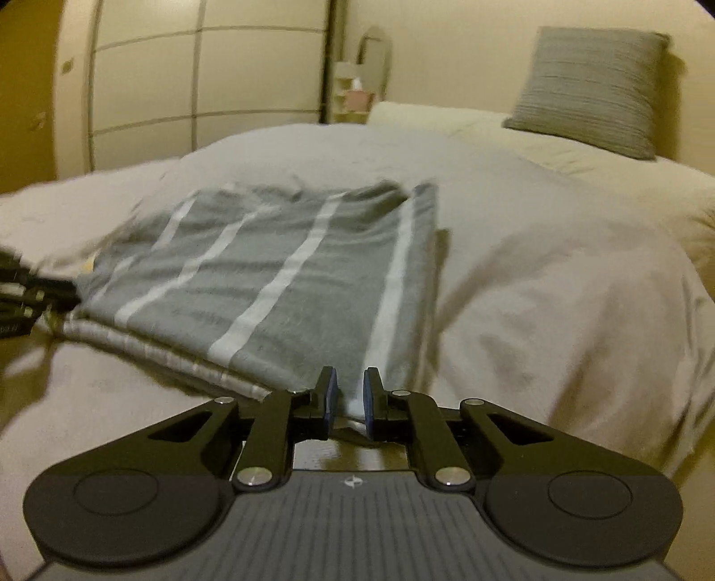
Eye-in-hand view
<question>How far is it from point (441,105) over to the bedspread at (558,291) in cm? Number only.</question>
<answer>120.7</answer>
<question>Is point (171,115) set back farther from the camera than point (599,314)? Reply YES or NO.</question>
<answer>YES.</answer>
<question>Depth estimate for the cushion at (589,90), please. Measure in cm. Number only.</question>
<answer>48.5</answer>
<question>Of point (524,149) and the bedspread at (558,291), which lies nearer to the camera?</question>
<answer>bedspread at (558,291)</answer>
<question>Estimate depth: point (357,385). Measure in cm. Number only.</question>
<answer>15.8</answer>
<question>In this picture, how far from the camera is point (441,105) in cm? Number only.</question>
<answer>112.8</answer>
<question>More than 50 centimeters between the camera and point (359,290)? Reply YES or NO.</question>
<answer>NO.</answer>
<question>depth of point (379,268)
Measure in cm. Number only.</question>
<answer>24.9</answer>
